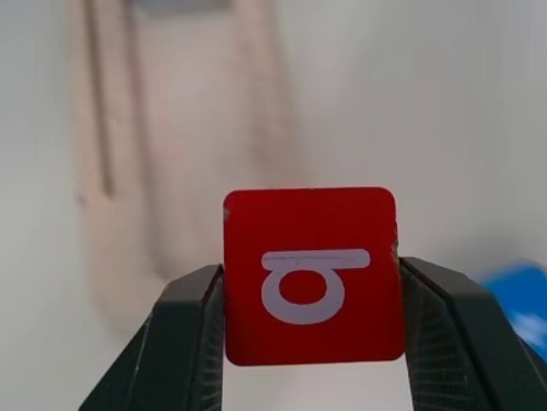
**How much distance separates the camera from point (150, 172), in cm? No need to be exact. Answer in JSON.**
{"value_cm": 17}

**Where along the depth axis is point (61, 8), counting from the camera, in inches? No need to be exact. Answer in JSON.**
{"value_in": 7}

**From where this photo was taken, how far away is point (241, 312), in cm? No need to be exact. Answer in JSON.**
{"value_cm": 9}

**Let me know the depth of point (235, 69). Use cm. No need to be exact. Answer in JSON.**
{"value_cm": 17}

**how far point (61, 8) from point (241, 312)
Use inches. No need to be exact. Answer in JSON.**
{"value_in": 5}

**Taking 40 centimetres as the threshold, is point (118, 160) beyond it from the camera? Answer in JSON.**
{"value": false}

